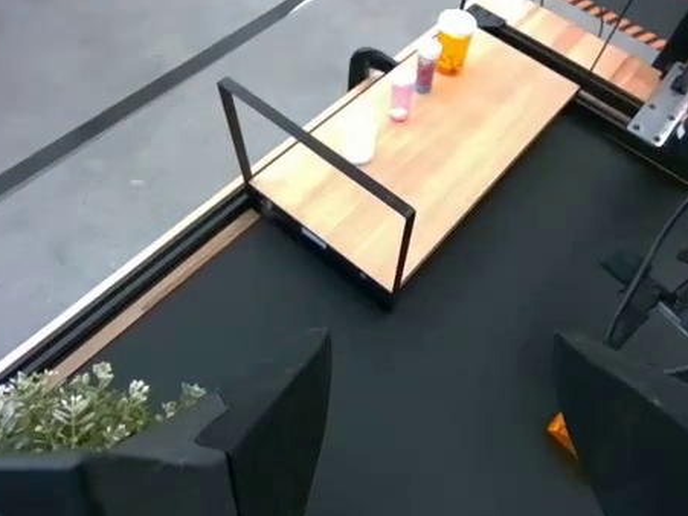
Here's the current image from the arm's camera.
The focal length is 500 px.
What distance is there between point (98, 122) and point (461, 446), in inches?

I'd say 68.8 inches.

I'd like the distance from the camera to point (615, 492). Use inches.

Estimated at 3.0 inches.

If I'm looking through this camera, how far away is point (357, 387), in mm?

477 millimetres.

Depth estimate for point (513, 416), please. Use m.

Roughly 0.461 metres.

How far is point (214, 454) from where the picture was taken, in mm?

59 millimetres from the camera.

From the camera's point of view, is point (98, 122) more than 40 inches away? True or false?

True

